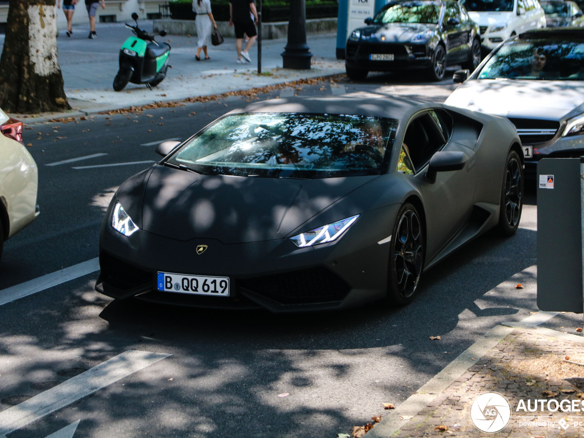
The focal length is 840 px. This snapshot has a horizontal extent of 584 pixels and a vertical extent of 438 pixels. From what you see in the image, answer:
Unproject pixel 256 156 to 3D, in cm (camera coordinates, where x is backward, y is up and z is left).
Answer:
(-585, 44, 25)

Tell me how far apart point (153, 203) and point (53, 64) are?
390 inches

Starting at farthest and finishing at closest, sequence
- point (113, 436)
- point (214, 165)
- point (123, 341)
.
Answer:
point (214, 165), point (123, 341), point (113, 436)

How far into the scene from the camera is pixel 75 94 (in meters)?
16.5

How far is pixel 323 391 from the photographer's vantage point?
168 inches

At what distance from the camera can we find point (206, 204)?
5.26 m

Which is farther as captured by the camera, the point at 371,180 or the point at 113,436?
the point at 371,180

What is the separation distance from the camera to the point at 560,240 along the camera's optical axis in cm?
406

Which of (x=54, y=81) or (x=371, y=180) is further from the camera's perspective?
(x=54, y=81)

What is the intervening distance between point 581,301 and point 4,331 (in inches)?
132

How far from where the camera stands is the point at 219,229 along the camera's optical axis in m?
5.04

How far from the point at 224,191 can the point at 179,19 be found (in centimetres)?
2693

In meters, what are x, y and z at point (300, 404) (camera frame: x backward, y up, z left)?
(-4.12, -0.91, -0.04)

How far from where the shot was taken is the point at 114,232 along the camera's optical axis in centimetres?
528

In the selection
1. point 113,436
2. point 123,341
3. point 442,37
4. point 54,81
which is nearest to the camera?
point 113,436

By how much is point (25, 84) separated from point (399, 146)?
9.98m

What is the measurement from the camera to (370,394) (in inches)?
166

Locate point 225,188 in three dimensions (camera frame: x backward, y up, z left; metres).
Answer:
(-5.40, 0.20, 0.43)

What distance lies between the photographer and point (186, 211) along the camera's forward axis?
5222 millimetres

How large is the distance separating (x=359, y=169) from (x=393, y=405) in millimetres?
1974

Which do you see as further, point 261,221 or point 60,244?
point 60,244

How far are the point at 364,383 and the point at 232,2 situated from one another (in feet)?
62.5

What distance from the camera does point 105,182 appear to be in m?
9.62
